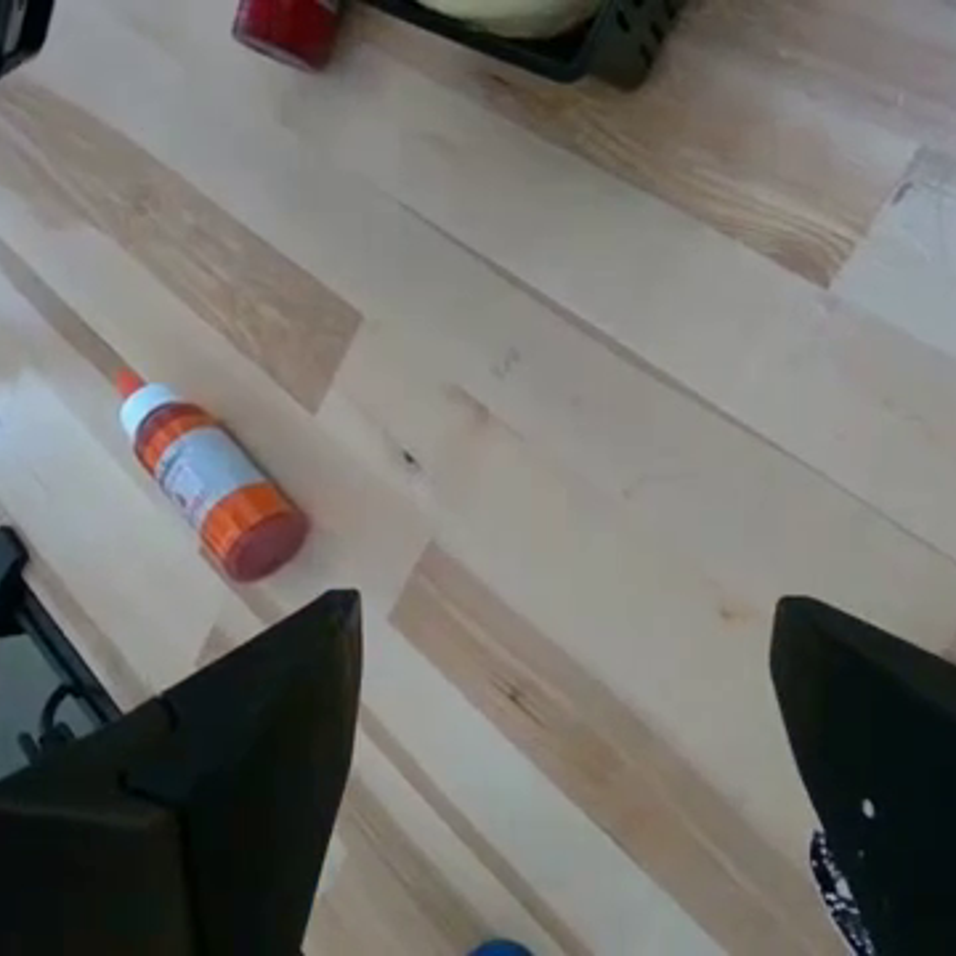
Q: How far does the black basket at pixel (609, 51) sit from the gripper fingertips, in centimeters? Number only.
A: 20.4
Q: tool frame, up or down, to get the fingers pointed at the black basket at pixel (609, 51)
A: up
